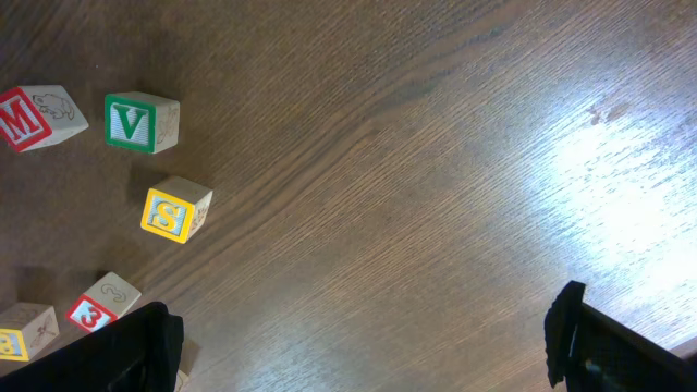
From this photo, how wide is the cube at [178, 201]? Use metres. About 0.038 m.
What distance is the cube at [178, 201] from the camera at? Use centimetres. About 22.2 cm.
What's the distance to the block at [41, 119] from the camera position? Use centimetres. About 20.7 cm.
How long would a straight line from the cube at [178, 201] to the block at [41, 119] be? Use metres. About 0.090 m.
